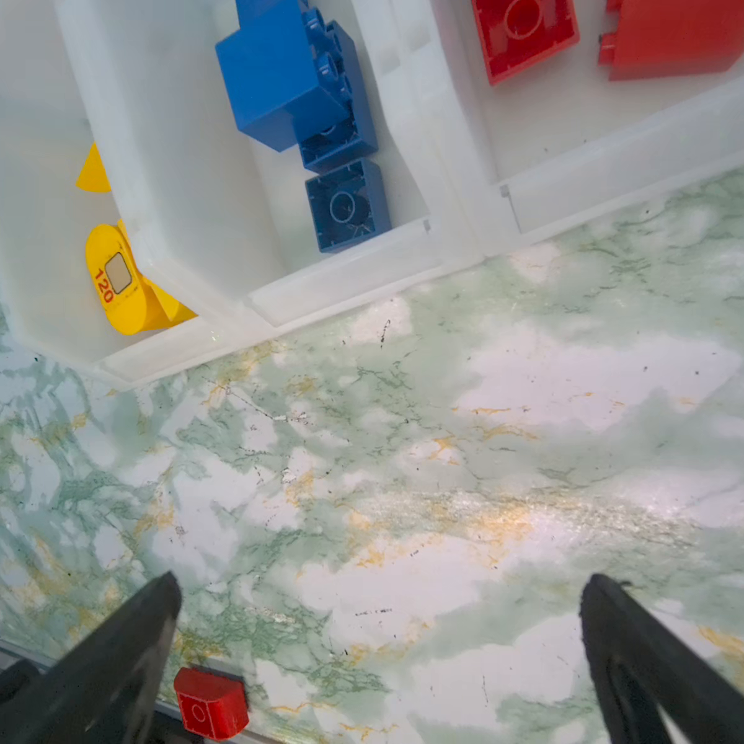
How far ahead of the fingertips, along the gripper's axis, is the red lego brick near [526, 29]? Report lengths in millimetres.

124 millimetres

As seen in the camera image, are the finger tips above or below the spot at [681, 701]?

above

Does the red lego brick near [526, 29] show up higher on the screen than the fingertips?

yes

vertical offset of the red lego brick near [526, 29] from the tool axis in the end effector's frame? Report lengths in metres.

up 0.121 metres

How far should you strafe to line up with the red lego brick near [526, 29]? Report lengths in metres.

right 0.057 metres

